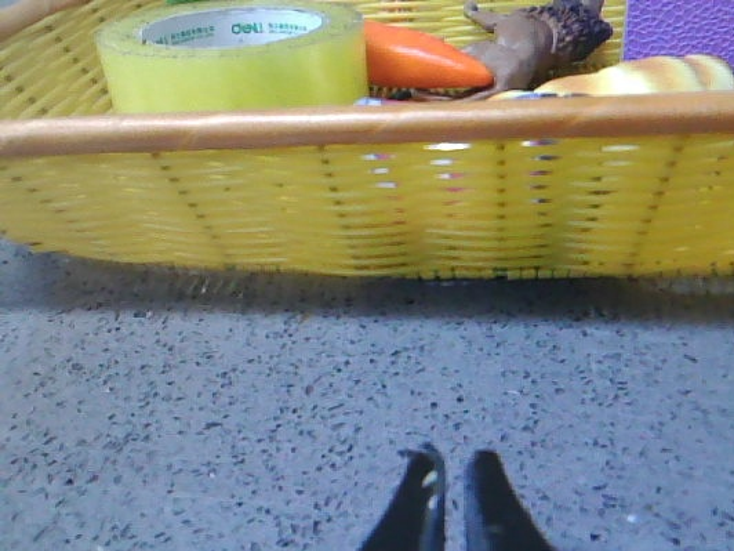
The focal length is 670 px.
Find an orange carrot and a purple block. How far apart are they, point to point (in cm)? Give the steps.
Orange carrot: pixel (421, 60), depth ≈ 33.3 cm
Purple block: pixel (696, 29), depth ≈ 30.4 cm
Offset across the image ≈ 12.4 cm
Depth offset = 33.3 - 30.4 = 2.9 cm
Straight-line distance = √(offset across the image² + depth offset²) = √(12.4² + 2.9²) = 12.7 cm
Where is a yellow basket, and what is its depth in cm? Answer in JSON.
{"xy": [455, 192], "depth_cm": 18.4}
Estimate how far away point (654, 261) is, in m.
0.209
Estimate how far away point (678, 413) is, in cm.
18.4
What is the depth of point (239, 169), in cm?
18.0
